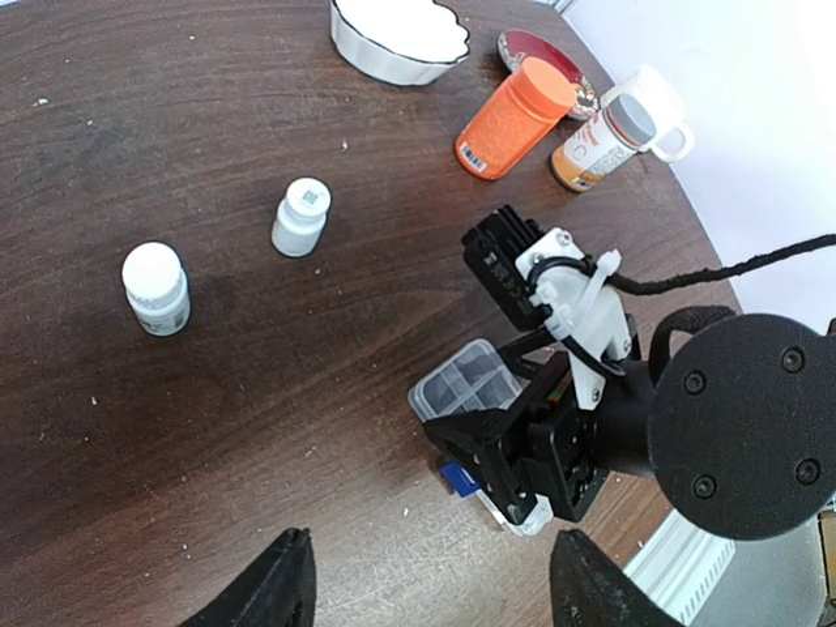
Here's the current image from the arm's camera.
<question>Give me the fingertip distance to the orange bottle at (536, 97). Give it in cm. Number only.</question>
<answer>29.9</answer>
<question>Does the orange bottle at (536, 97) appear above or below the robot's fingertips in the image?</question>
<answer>above</answer>
